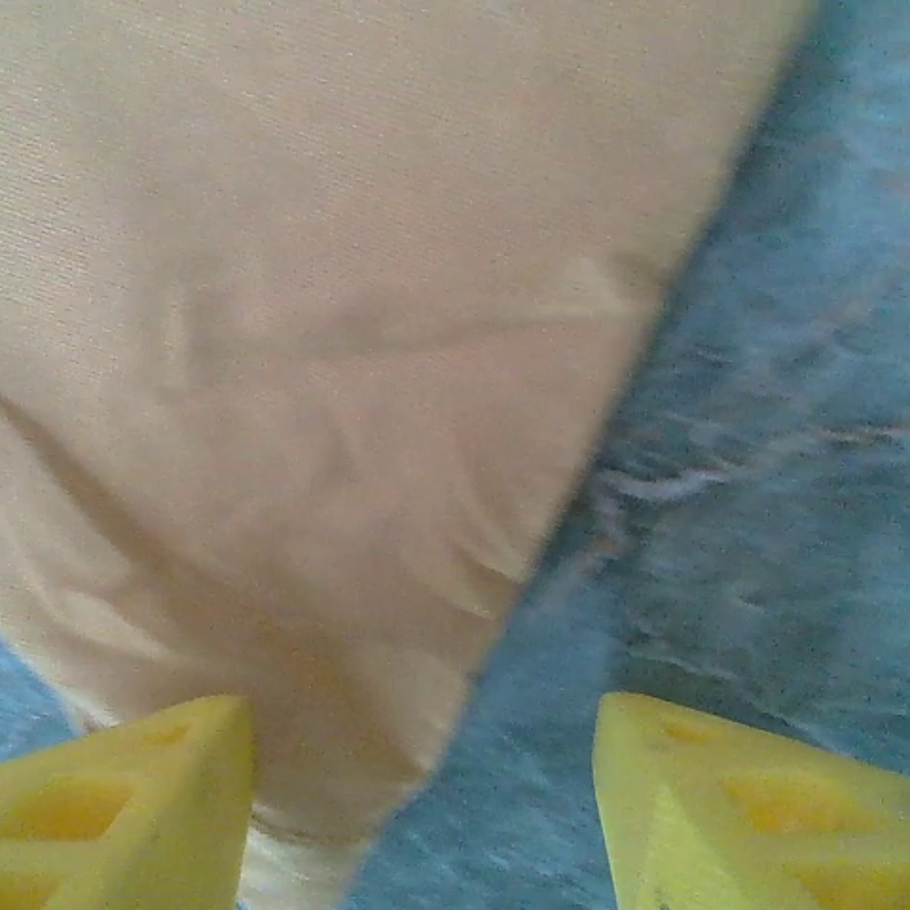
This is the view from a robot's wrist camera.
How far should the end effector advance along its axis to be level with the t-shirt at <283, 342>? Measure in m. Around 0.021 m forward.
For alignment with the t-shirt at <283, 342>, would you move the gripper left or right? Hmm, left.
